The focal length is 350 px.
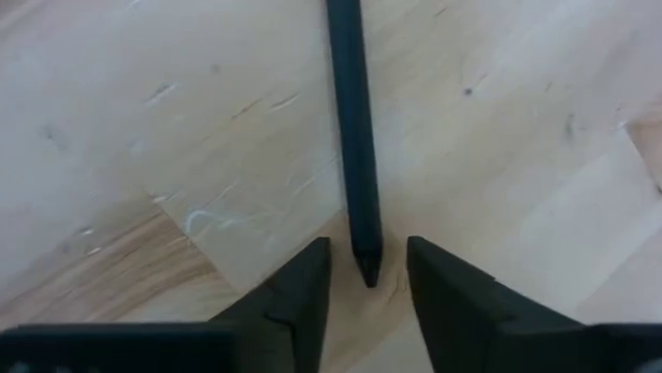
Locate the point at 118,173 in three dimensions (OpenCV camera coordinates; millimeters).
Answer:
(-59, -4, 97)

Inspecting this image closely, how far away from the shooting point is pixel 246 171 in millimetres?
103

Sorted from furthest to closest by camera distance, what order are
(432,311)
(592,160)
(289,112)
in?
(592,160), (289,112), (432,311)

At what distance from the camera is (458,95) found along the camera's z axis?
114 millimetres

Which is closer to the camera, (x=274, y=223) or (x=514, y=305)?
(x=514, y=305)

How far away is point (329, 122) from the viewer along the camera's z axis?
10.7 centimetres

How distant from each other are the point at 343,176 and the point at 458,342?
5.7cm

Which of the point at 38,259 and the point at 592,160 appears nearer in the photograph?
the point at 38,259

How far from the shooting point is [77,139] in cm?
9.4

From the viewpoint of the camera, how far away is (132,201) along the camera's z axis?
0.098 metres

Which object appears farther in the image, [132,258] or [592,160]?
[592,160]

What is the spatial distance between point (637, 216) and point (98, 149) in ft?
0.620

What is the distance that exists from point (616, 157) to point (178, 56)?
155 mm

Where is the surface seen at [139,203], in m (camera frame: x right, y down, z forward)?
(-0.054, 0.005, 0.098)

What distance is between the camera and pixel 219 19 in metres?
0.099

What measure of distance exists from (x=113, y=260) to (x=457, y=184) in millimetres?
108

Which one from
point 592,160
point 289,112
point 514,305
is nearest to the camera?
point 514,305

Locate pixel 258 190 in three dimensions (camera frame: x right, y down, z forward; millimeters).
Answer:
(-22, 1, 104)

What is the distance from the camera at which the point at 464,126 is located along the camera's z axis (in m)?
0.116

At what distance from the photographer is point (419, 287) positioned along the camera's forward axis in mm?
91

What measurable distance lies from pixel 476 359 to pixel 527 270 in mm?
77

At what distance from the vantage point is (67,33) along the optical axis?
0.301ft

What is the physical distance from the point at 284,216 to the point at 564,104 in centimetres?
10.6
